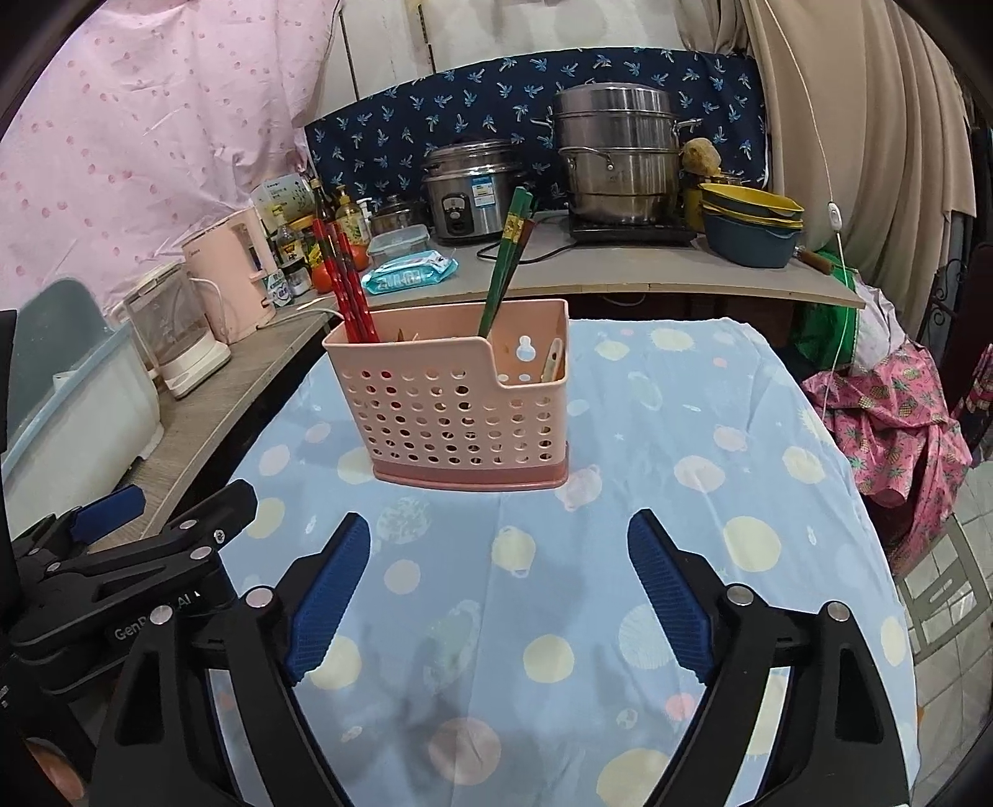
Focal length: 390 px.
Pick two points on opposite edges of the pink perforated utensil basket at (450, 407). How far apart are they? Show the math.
Actual span ~ 16.1 cm
Edge pixels: (444, 304), (449, 489)
Apparent span = sqrt((449 - 444)**2 + (489 - 304)**2) = 185 px
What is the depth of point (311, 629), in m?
0.07
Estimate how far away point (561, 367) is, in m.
0.30
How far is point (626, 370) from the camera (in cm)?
44.1
